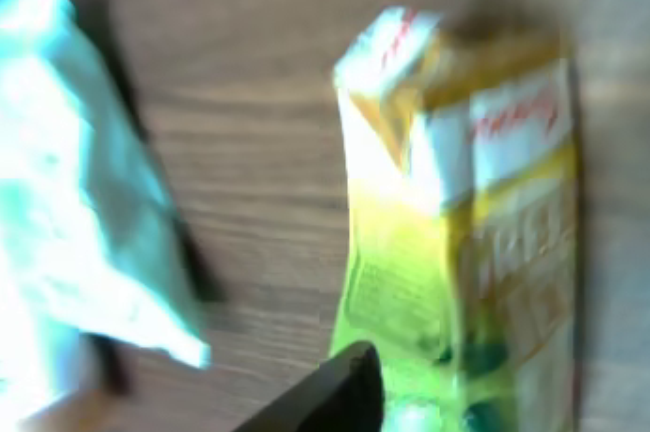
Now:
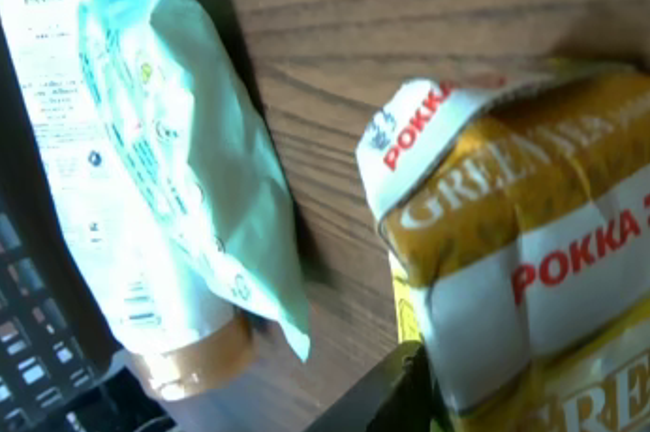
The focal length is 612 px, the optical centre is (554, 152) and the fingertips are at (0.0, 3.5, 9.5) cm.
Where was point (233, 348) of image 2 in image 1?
[93, 413]
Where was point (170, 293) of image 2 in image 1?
[27, 355]
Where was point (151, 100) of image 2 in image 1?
[32, 131]
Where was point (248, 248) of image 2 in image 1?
[138, 262]
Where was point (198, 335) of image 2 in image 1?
[59, 394]
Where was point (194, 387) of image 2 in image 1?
out of view
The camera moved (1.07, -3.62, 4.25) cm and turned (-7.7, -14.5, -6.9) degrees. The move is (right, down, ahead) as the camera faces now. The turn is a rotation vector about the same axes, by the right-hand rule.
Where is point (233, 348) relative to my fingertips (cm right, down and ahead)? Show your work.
Match in image 1: (93, 413)
Lens distortion: small
Without the rotation = (93, 413) rotated by (7.7, 14.5, 6.9) degrees = (295, 254)
Disparity in y = 254 - 348 = -94 px
Pixels from centre = 254 - 152 = 102 px
Depth = (focal length × move down - pixels from centre × move ahead) / disparity = (612 × (-3.62) - 102 × 4.25) / (-94) = (-2215.44 - 433.5) / (-94) = -2648.94 / (-94) = 28.2 cm
Right of the camera = (x - centre x) × depth / focal length = (233 - 554) × 28.2 / 612 = -14.8 cm
Down from the camera = (y - centre y) × depth / focal length = (348 - 152) × 28.2 / 612 = 9.0 cm
From the fingertips = (right, down, depth) - fingertips = (-14.8, 9.0, 28.2) - (0.0, 3.5, 9.5) = (-14.8, 5.5, 18.7) cm
Would the fingertips close on that exact spot? no
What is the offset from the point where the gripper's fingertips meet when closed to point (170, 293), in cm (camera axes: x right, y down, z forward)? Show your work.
Match in image 1: (27, 355)
Lens distortion: small
Without the rotation = (27, 355) rotated by (7.7, 14.5, 6.9) degrees = (250, 199)
Disparity in y = 199 - 293 = -94 px
Pixels from centre = 199 - 152 = 47 px
Depth = (focal length × move down - pixels from centre × move ahead) / disparity = (612 × (-3.62) - 47 × 4.25) / (-94) = (-2215.44 - 199.75) / (-94) = -2415.19 / (-94) = 25.7 cm
Right of the camera ≈ -16.3 cm
Down from the camera ≈ 6.0 cm
From the fingertips = (right, down, depth) - fingertips = (-16.3, 6.0, 25.7) - (0.0, 3.5, 9.5) = (-16.3, 2.5, 16.2) cm
Would the fingertips close on that exact spot? no
